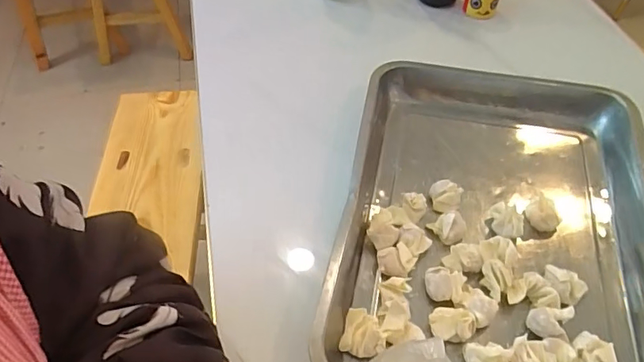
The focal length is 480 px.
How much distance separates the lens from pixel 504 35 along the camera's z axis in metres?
0.607

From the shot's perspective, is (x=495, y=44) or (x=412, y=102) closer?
(x=412, y=102)

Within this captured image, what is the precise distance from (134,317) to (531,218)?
354 mm

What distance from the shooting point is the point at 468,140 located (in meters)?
0.540

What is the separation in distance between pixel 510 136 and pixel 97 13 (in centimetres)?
131.8

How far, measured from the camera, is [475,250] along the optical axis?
1.422ft

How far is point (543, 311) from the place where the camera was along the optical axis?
0.390m

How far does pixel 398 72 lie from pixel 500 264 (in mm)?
241

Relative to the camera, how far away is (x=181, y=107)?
928mm

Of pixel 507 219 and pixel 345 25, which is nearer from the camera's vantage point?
pixel 507 219

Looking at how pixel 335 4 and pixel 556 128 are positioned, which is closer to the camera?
pixel 556 128

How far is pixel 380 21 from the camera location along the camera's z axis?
67.3 cm

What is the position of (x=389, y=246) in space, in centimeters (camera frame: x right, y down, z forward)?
(6.1, 5.9, 43.6)

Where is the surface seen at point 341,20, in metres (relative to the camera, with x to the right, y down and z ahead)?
(0.027, -0.227, 0.680)

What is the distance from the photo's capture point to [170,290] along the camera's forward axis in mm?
320

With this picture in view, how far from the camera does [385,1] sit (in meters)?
0.694

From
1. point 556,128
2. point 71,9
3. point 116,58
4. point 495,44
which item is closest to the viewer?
point 556,128

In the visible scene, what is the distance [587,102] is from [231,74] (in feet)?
1.633

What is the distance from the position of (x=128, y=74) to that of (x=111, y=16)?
259 millimetres

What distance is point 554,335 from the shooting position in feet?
1.250

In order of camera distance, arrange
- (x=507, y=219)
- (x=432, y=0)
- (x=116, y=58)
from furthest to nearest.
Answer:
(x=116, y=58) → (x=432, y=0) → (x=507, y=219)

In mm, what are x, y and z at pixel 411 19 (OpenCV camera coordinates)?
(124, -224, 670)

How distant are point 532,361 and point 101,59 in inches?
63.06
